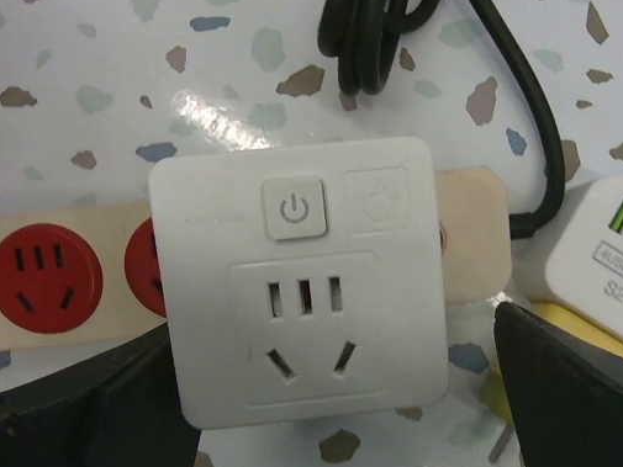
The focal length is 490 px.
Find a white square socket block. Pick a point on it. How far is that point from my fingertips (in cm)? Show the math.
Where the fingertips would meet: at (358, 314), depth: about 14.9 cm
White square socket block: at (310, 325), depth: about 10.2 cm
Ahead = object depth - fingertip depth = 10.2 - 14.9 = -4.7 cm
Right of the fingertips: about -1.0 cm
Down from the fingertips: about -0.3 cm
Straight-line distance = sqrt(ahead^2 + right^2 + down^2) = sqrt((-4.7)^2 + (-1.0)^2 + (-0.3)^2) = 4.8 cm
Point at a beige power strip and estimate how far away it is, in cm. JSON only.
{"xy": [61, 279], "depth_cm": 16.0}
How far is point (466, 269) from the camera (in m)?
0.165
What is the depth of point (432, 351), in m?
0.103
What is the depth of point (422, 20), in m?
0.192
